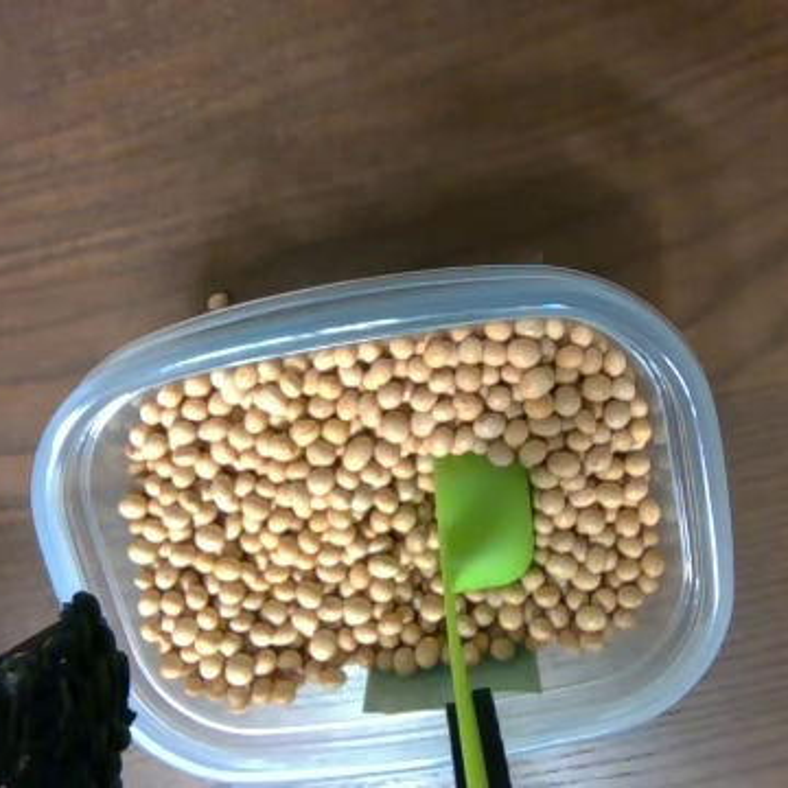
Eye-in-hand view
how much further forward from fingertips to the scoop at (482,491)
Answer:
3.2 inches along the approach axis.
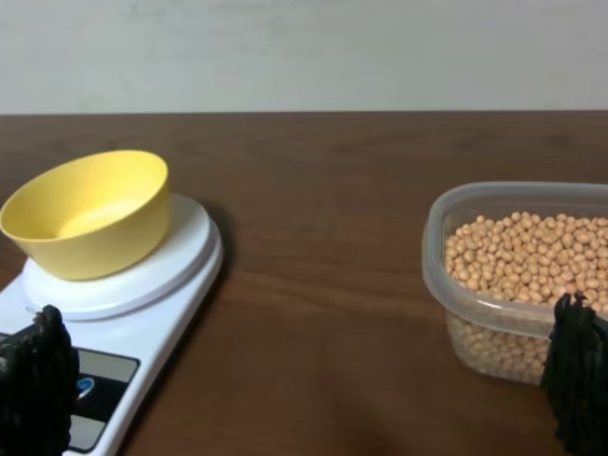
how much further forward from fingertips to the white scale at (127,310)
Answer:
6.9 inches along the approach axis.
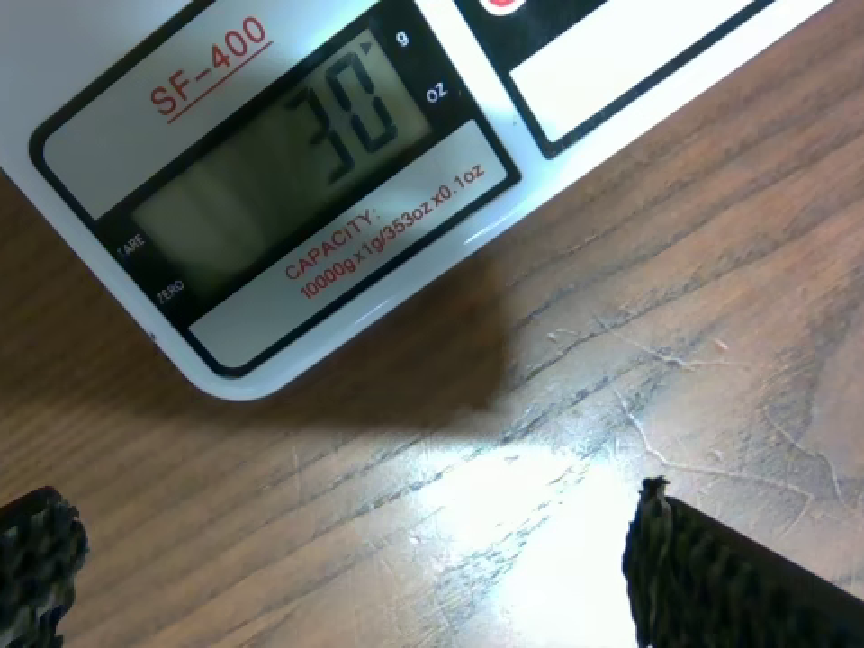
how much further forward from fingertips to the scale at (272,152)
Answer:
1.3 inches along the approach axis.
